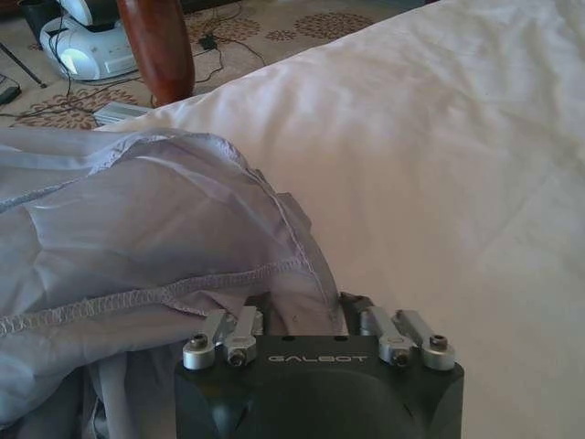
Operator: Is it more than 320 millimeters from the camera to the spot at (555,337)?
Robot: No
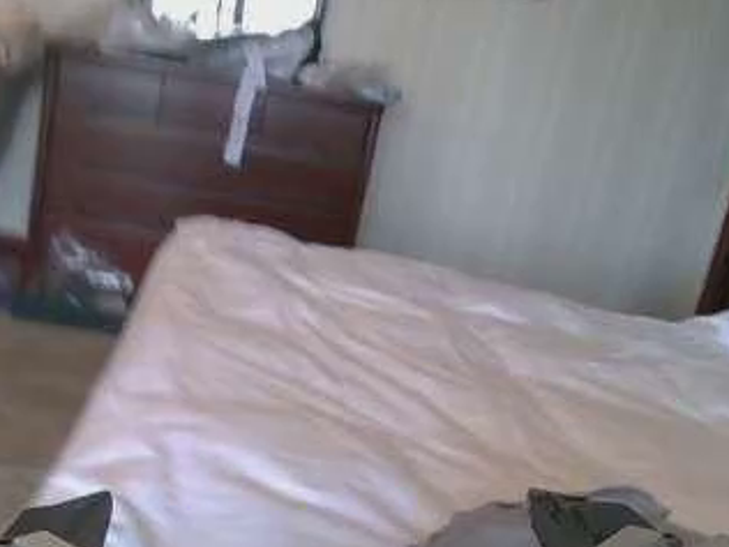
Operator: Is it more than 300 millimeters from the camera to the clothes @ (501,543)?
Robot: Yes
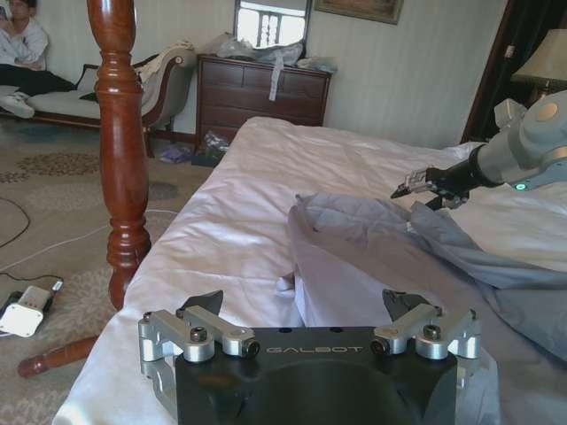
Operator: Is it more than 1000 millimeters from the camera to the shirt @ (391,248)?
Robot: No
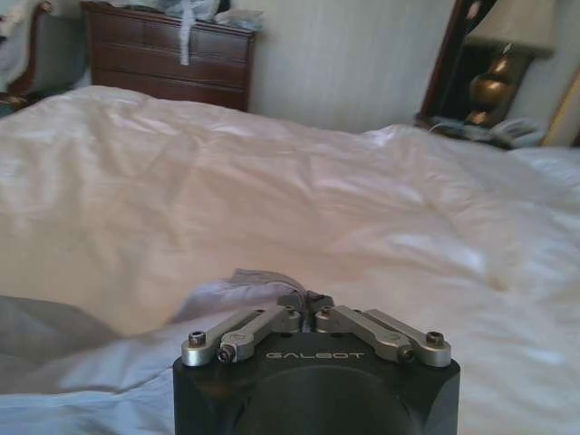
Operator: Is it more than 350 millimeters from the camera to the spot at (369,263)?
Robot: Yes
